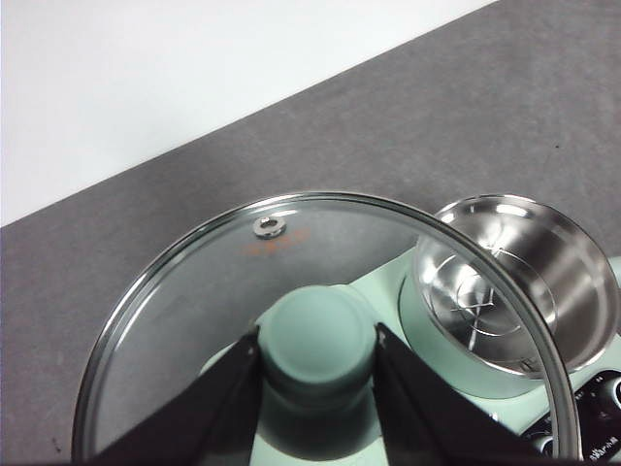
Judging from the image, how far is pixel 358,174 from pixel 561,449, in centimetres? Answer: About 46.8 cm.
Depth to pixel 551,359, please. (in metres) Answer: Pixel 551,359 sits about 0.149 m away.
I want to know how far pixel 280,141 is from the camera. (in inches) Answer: The depth is 24.0 in.
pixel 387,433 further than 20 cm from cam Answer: No
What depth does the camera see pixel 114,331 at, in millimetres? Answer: I'd estimate 157 mm.
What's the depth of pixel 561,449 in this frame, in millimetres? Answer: I'd estimate 135 mm.
